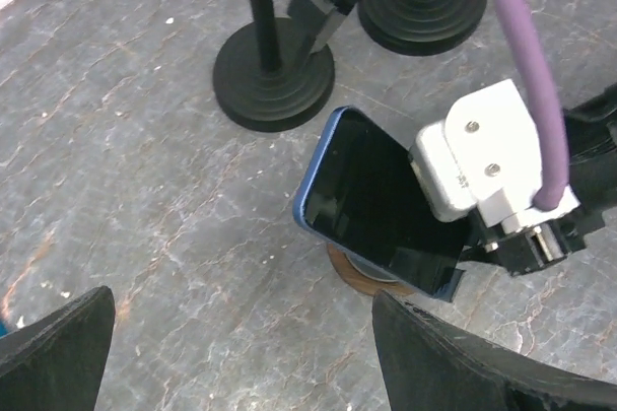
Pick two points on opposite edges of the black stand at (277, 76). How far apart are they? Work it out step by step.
True span ≈ 11.0 cm
Endpoints: (225, 43), (323, 105)
Span in the image = √((323 − 225)² + (105 − 43)²) = 116 px
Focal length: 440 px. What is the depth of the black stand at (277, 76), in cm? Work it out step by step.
Distance from the camera = focal length × true span ÷ span in the image = 440 × 11.0 ÷ 116 = 41.7 cm
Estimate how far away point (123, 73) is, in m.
0.435
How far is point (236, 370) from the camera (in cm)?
35.0
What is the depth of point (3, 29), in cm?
47.2
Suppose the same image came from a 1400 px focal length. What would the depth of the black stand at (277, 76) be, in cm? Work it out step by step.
Distance from the camera = focal length × true span ÷ span in the image = 1400 × 11.0 ÷ 116 = 132.8 cm
